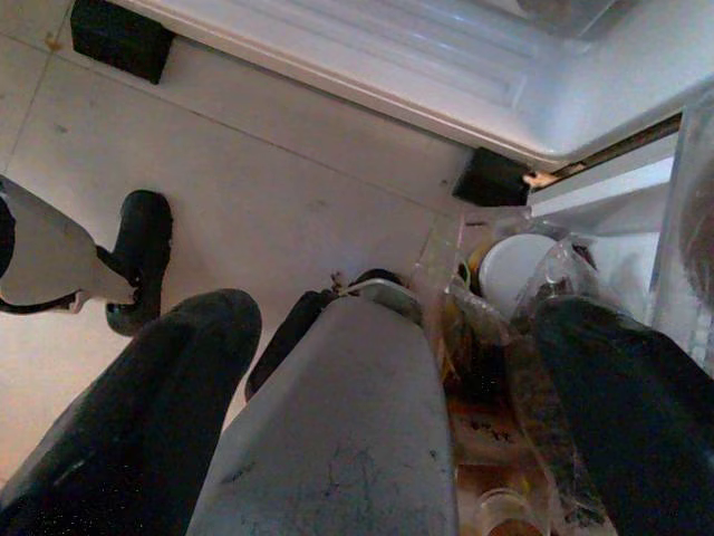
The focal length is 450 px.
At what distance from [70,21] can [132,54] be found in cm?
8.5

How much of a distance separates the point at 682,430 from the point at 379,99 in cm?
52.5

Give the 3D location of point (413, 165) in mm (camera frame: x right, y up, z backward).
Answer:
(71, 121, -571)

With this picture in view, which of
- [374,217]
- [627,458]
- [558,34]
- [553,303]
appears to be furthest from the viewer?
[374,217]

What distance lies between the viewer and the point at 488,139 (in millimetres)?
518

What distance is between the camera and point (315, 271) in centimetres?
61.1

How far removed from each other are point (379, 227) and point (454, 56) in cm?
21.9

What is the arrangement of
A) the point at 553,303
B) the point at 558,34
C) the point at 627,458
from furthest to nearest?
the point at 558,34 → the point at 553,303 → the point at 627,458

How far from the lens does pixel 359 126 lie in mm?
567

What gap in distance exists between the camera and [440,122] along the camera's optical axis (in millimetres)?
528

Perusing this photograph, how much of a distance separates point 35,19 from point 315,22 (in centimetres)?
37.5

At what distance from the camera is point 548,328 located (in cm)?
9.5

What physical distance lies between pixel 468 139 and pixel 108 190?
475 millimetres

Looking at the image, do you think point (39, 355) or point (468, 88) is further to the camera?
point (39, 355)

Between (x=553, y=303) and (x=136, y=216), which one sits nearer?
(x=553, y=303)

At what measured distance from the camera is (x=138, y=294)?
23.86 inches

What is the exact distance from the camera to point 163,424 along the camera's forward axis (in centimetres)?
6.3

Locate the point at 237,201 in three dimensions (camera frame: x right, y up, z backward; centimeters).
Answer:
(-16.0, 8.1, -60.4)

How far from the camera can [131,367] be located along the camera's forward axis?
0.221 ft

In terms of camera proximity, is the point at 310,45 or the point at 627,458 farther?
the point at 310,45

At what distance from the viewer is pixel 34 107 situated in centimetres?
60.1

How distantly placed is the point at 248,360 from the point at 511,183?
51.3 cm

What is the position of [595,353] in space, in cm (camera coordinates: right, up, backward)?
(4.2, -1.6, -7.9)
